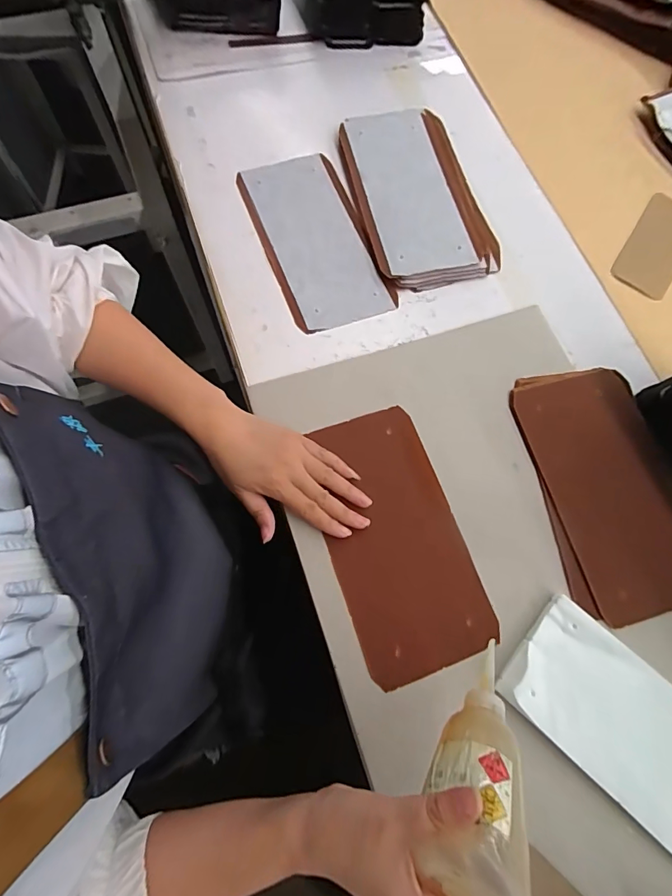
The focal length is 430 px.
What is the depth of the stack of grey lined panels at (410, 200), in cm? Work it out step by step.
Opposite edges: (384, 113), (449, 285)
Actual size ≈ 23.6 cm
Apparent size = √((449 − 384)² + (285 − 113)²) = 184 px
Depth = focal length × actual size ÷ apparent size = 430 × 23.6 ÷ 184 = 55.2 cm
